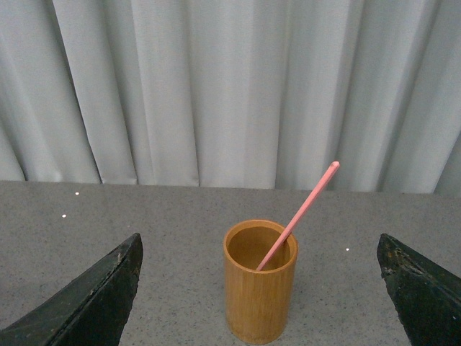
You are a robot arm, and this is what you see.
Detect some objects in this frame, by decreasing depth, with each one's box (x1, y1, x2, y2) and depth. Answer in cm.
gray curtain: [0, 0, 461, 196]; 52.9 cm
brown cup: [223, 220, 298, 345]; 29.9 cm
pink stick: [256, 161, 340, 270]; 28.8 cm

